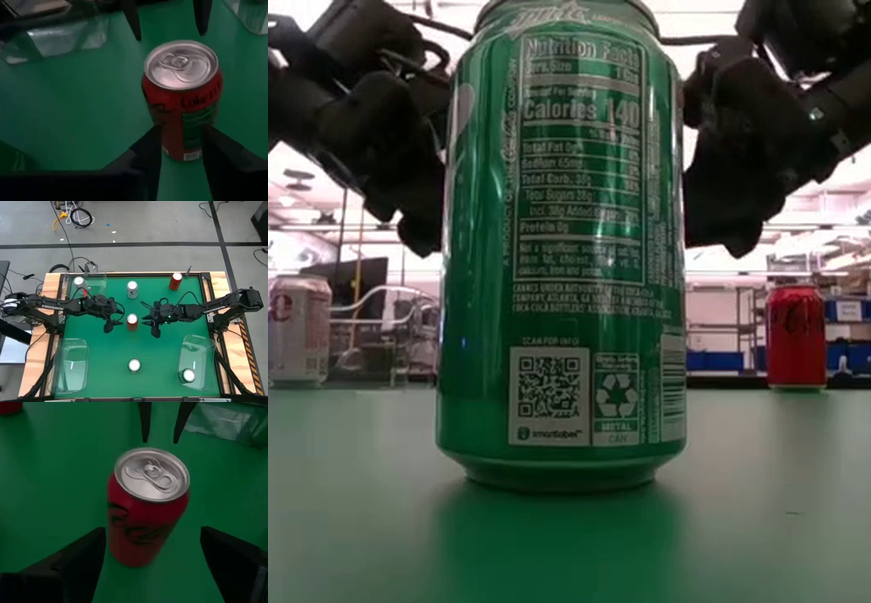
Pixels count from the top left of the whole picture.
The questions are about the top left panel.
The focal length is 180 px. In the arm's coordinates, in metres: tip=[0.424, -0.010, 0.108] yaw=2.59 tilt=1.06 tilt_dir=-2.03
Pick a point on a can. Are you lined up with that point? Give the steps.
Can: at (183, 100)
Where the gripper would land if it went straight down: (187, 184)
Offset right in the image ≈ 0.006 m (measured parallel to the ground, though from here the point appears left of the landing spot)
Offset up in the image ≈ 0.023 m
Image right, in the arm's axes = (cos(yaw), sin(yaw)) = (cos(2.59), sin(2.59)) = (-0.852, 0.524)
Image up, in the arm's axes = (-sin(yaw), cos(yaw)) = (-0.524, -0.852)
Move = offset right × image right + offset up × image up = 0.006 × (-0.852, 0.524) + 0.023 × (-0.524, -0.852) = (-0.017, -0.016) m
Target = tip + move = (0.424, -0.010) + (-0.017, -0.016) = (0.407, -0.026) m
Length of the move = √((-0.017)² + (-0.016)²) = 0.023 m
Lined up (within 0.02 m)? 0.023 ≥ 0.02, so no
